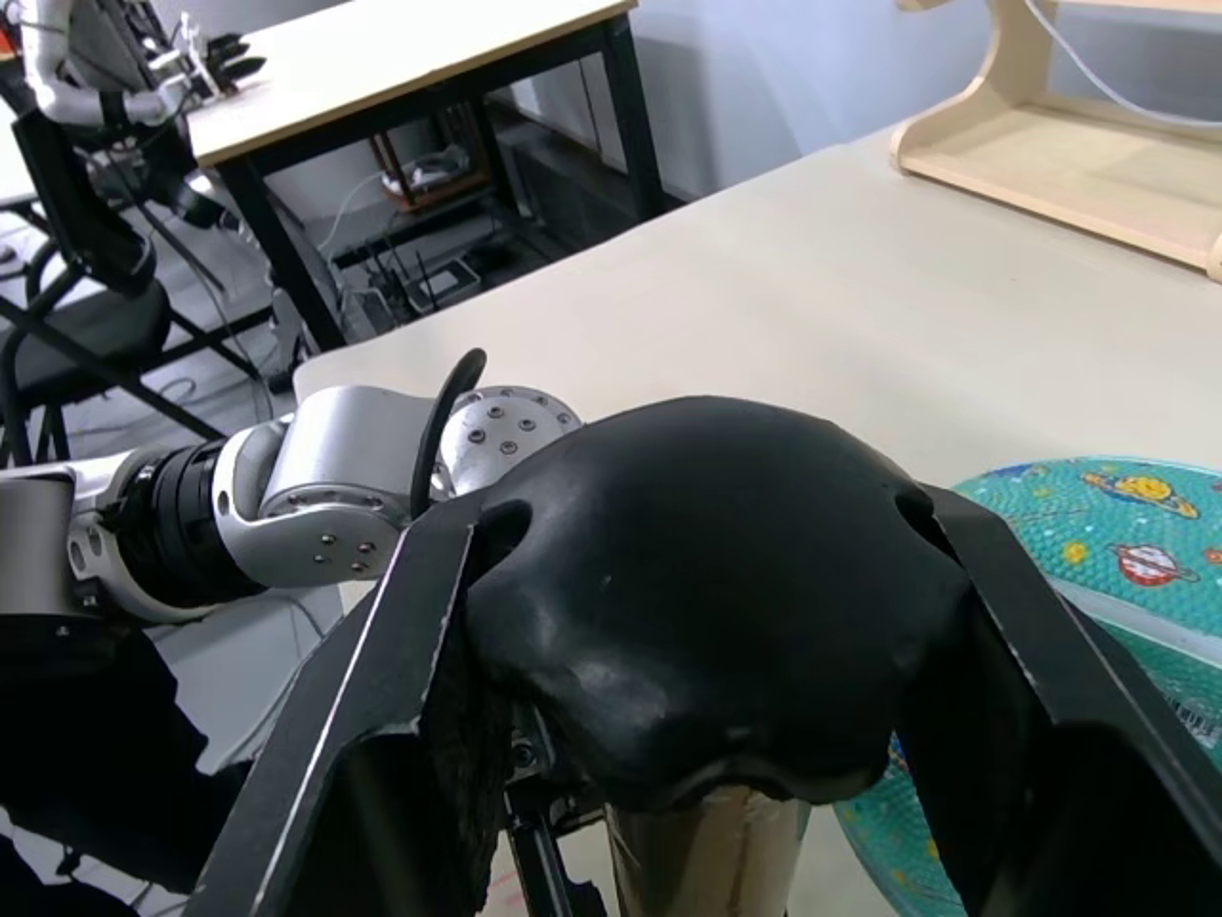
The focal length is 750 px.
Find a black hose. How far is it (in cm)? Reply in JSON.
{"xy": [464, 377], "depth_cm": 26.3}
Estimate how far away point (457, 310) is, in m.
0.666
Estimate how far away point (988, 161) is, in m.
0.616
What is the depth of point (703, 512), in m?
0.065
